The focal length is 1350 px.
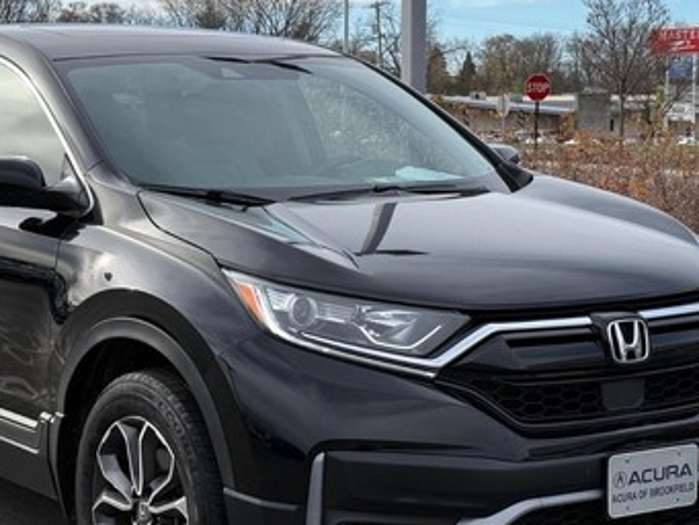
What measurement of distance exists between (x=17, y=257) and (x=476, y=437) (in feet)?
5.61

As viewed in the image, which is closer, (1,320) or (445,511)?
(445,511)

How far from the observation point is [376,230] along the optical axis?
380 centimetres

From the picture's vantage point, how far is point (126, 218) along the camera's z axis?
3957 millimetres

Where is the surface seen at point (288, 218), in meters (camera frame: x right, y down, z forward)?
(-0.18, -0.13, 3.85)

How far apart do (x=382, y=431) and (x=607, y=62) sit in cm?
7494

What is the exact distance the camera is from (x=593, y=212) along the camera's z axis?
14.4 ft

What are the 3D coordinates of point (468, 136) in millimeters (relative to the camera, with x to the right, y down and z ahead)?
(467, -496, 5305)

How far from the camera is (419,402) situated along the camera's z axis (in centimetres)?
332

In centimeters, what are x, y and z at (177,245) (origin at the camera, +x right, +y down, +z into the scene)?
(-48, -5, 375)

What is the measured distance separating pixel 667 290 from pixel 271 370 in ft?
3.67

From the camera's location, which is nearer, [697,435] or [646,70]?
[697,435]

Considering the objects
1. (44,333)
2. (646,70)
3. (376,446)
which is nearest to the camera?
(376,446)

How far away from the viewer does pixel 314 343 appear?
3.39m

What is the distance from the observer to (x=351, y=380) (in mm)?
3339

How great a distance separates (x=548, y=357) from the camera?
11.2 feet

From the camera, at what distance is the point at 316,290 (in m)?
3.46

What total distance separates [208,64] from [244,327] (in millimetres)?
1672

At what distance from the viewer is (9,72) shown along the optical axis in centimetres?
474

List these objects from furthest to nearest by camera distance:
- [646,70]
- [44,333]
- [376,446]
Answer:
[646,70] > [44,333] > [376,446]

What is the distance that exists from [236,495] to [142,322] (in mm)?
598

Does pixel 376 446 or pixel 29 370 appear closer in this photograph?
pixel 376 446

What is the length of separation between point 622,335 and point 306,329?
820 mm
